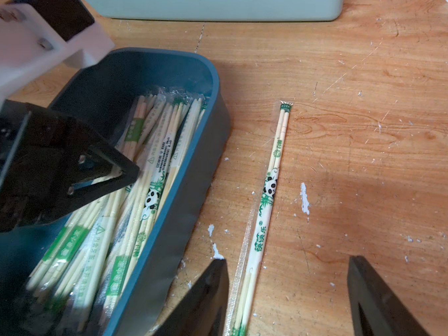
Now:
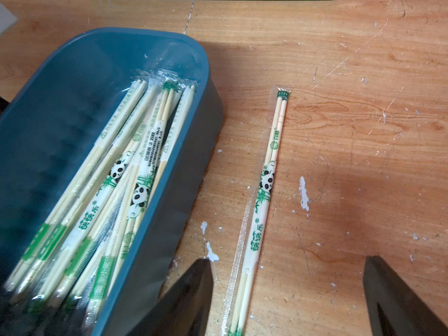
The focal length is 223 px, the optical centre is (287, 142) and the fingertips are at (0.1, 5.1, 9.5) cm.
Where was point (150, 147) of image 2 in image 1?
[161, 155]
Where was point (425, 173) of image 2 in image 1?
[418, 179]
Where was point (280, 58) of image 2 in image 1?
[283, 74]
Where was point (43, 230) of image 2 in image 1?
[62, 232]
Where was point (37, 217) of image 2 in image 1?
[57, 220]
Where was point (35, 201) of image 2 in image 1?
[57, 205]
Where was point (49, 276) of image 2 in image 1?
[68, 275]
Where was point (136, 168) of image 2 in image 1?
[148, 174]
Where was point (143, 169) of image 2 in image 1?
[154, 175]
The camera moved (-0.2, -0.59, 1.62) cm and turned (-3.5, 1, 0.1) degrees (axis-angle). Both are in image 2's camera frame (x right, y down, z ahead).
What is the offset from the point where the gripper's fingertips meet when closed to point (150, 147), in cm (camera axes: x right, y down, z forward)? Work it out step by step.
In image 1: (161, 155)
Lens distortion: small
Without the rotation = (161, 155) rotated by (3.5, -1, -0.1) degrees = (156, 142)
Disparity in x = 156 − 150 = 6 px, too small to triangulate
Depth by eye ≈ 21.7 cm
Right of the camera = (x − centre x) × depth / focal length = (150 − 287) × 21.7 / 223 = -13.3 cm
Down from the camera = (y − centre y) × depth / focal length = (147 − 142) × 21.7 / 223 = 0.5 cm
From the fingertips = (right, down, depth) − fingertips = (-13.3, 0.5, 21.7) − (0.1, 5.1, 9.5) = (-13.4, -4.6, 12.2) cm
Between the fingers? no
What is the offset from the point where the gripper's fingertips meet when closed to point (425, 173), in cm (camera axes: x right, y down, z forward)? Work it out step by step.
In image 1: (418, 179)
Lens distortion: small
Without the rotation = (418, 179) rotated by (3.5, -1, -0.1) degrees = (412, 165)
Disparity in x = 412 − 425 = -13 px
Pixels from centre = 412 − 287 = 125 px
Depth = (focal length × move right − pixels from centre × move ahead) / disparity = (223 × (-0.2) − 125 × 1.62) / (-13) = (-44.6 − 202.5) / (-13) = -247.1 / (-13) = 19.0 cm
Right of the camera = (x − centre x) × depth / focal length = (425 − 287) × 19.0 / 223 = 11.8 cm
Down from the camera = (y − centre y) × depth / focal length = (173 − 142) × 19.0 / 223 = 2.6 cm
From the fingertips = (right, down, depth) − fingertips = (11.8, 2.6, 19.0) − (0.1, 5.1, 9.5) = (11.7, -2.5, 9.5) cm
Between the fingers? no
